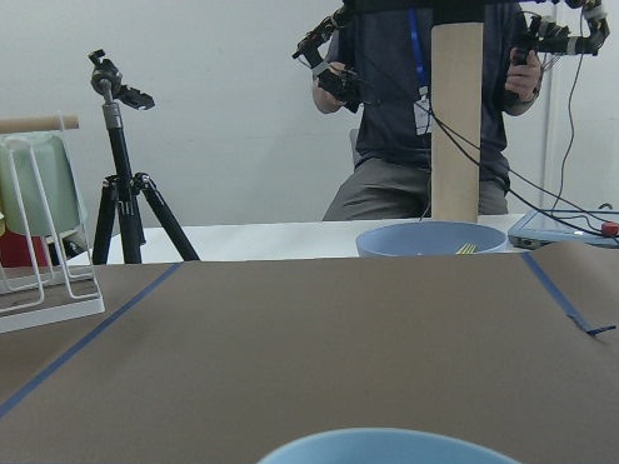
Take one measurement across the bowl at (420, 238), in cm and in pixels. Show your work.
True size ≈ 19.7 cm
Edges: (356, 240), (505, 235)
Size in pixels = √((505 − 356)² + (240 − 235)²) = 149 px
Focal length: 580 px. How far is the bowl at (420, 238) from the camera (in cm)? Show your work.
Depth = focal length × true size ÷ size in pixels = 580 × 19.7 ÷ 149 = 76.7 cm
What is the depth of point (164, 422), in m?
0.357
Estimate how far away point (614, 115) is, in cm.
237.8
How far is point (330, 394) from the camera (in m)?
0.377
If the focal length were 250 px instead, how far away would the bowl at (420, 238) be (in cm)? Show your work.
Depth = focal length × true size ÷ size in pixels = 250 × 19.7 ÷ 149 = 33.1 cm
